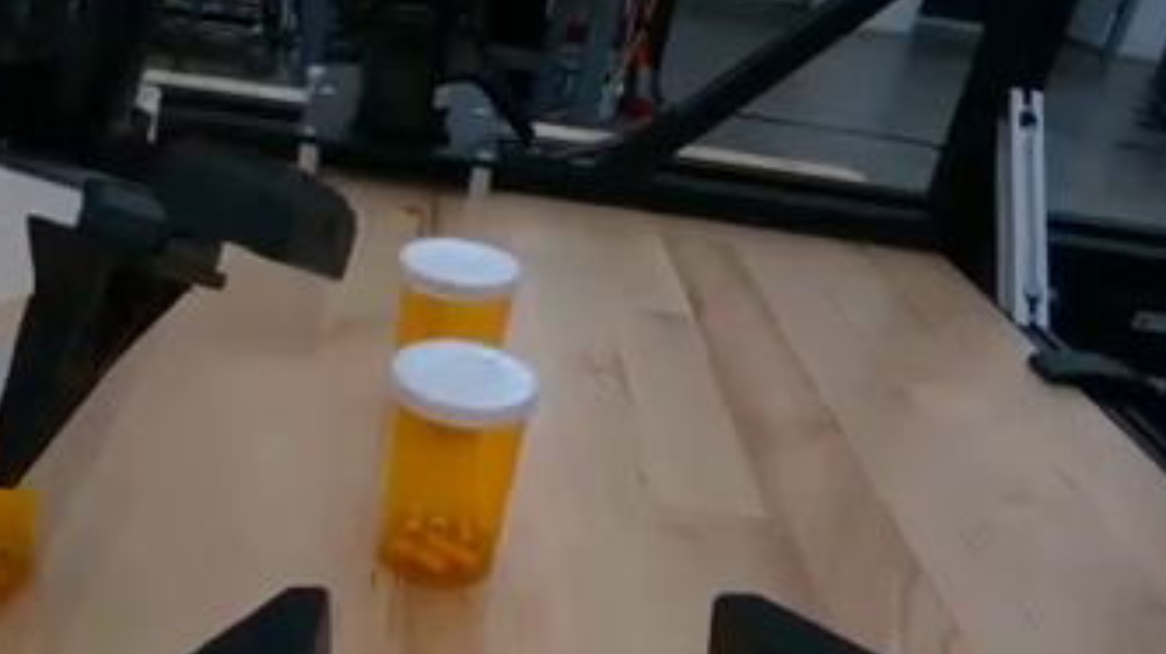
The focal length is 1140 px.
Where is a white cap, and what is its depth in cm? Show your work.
Location: (463, 382)
Opposite edges: (397, 384), (537, 384)
Apparent span = 537 - 397 = 140 px
Real span ≈ 4.1 cm
Distance = focal length · real span / apparent span = 1140 · 4.1 / 140 = 33.4 cm
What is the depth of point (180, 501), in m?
0.376
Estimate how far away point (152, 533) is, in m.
0.359
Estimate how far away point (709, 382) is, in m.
0.513
